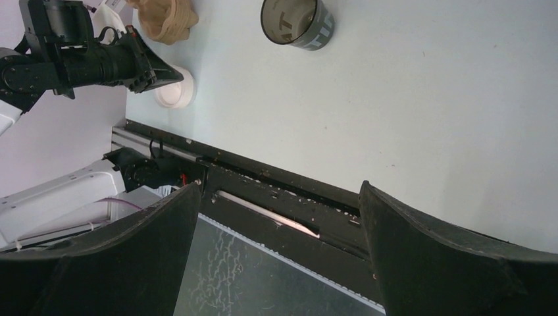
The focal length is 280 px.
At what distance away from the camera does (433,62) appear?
365 mm

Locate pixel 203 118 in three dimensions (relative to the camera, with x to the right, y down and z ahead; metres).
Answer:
(-0.167, -0.084, 0.609)

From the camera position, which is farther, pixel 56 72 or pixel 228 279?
pixel 228 279

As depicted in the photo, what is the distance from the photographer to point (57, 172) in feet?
2.408

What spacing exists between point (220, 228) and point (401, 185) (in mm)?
372

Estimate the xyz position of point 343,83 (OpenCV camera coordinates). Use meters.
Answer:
(0.094, -0.114, 0.434)

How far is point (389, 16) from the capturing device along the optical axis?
15.38 inches

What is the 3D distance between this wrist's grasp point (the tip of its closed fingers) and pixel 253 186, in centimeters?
39.7

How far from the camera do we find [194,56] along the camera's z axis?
0.613 m

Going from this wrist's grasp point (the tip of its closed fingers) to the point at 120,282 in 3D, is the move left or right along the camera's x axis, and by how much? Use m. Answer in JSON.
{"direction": "left", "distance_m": 0.042}

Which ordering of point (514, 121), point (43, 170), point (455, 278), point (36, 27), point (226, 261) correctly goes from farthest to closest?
1. point (43, 170)
2. point (226, 261)
3. point (36, 27)
4. point (514, 121)
5. point (455, 278)

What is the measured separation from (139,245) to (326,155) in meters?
0.389

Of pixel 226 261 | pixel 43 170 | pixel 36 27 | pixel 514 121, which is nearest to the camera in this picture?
pixel 514 121

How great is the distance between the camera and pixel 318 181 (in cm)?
47.0

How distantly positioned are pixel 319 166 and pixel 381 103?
13.6 centimetres

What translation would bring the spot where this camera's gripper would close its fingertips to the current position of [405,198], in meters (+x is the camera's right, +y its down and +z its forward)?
(0.174, 0.039, 0.246)

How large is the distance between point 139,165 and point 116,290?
1.727 ft

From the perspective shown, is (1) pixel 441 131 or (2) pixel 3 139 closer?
(1) pixel 441 131

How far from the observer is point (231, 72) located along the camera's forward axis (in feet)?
1.828

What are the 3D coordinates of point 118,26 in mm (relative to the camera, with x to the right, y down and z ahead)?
(-271, -219, 467)

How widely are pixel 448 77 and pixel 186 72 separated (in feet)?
1.605

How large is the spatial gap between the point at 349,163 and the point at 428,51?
0.608 ft

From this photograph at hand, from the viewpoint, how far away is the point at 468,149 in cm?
35.1

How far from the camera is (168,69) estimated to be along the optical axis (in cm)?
53.8

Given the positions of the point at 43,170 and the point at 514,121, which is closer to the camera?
the point at 514,121

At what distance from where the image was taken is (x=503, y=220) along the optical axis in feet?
1.100

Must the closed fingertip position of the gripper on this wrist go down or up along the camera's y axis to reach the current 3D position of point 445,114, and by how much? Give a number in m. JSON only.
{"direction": "up", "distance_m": 0.072}
